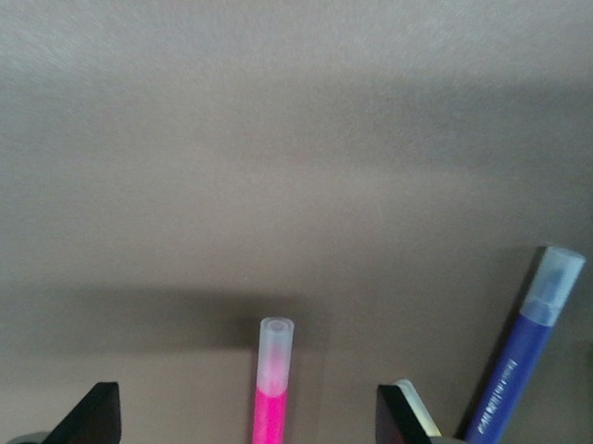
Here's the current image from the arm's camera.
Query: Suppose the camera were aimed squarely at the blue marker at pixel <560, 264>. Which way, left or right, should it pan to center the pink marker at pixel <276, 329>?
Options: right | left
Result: left
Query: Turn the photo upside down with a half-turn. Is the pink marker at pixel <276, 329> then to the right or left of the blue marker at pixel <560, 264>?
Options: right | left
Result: right
